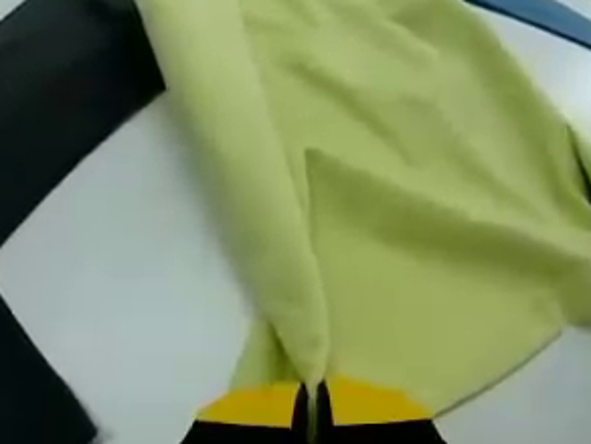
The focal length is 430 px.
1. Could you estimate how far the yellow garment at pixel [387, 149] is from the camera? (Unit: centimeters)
18.2 centimetres
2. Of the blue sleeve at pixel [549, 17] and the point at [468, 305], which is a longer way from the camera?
The blue sleeve at pixel [549, 17]
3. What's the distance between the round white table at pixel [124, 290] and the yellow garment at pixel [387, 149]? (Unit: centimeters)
12.1 centimetres
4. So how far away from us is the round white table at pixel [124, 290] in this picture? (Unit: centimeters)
13.5 centimetres
